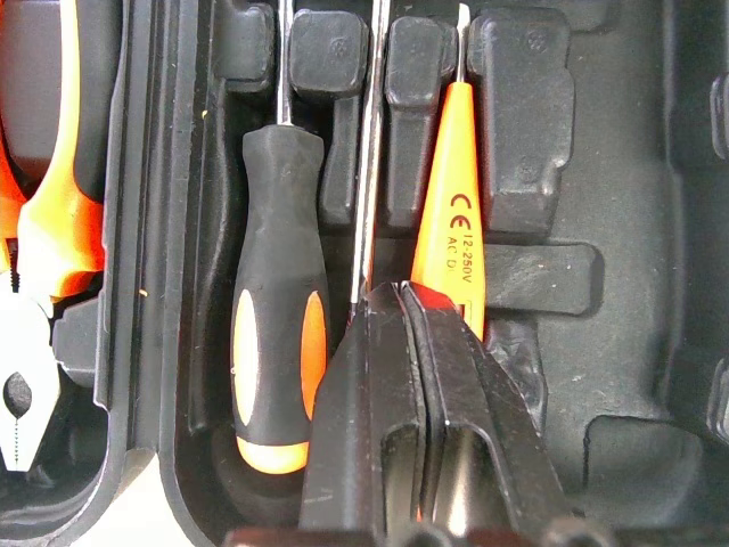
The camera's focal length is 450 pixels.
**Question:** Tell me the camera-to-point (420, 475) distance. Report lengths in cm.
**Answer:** 6.2

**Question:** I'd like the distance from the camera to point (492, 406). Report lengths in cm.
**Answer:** 6.3

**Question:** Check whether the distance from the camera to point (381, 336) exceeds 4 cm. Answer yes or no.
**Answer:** yes

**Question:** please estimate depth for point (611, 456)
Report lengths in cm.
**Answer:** 11.1

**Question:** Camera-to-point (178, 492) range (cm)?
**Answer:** 9.5

